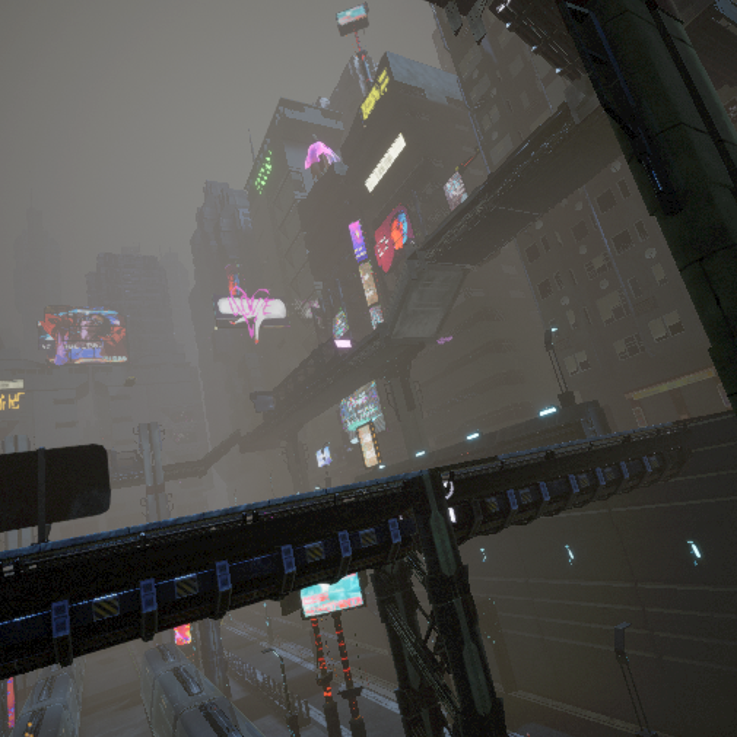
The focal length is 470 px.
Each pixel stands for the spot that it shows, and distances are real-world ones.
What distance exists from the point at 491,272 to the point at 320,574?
138 ft

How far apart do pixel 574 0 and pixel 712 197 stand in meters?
3.92

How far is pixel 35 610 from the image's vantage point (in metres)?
7.62

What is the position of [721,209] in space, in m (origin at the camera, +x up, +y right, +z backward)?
(2.04, 4.53, -6.39)

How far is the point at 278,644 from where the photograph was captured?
45394 millimetres

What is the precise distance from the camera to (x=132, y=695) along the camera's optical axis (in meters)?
42.0

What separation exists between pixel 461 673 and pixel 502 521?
13.1ft

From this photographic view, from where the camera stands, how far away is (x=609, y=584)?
21.4 metres

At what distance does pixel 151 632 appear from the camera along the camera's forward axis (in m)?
8.08

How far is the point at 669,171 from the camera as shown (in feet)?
21.7

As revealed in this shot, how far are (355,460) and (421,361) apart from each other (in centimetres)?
1915

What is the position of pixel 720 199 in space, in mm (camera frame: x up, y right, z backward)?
(2201, 4583, -6489)

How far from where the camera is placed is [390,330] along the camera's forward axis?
120 ft

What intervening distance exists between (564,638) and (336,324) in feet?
144

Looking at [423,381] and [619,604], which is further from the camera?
[423,381]

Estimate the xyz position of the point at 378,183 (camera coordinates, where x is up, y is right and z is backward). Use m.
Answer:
(20.62, 0.97, -53.24)

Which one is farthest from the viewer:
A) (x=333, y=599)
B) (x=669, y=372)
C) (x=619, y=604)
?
(x=669, y=372)

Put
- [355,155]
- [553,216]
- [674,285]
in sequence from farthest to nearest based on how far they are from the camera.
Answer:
[355,155] > [553,216] > [674,285]

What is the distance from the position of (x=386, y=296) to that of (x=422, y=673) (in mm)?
42398

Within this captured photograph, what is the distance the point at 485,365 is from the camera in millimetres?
41468

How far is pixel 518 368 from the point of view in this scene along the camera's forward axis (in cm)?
4258

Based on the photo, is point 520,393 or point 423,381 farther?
point 423,381
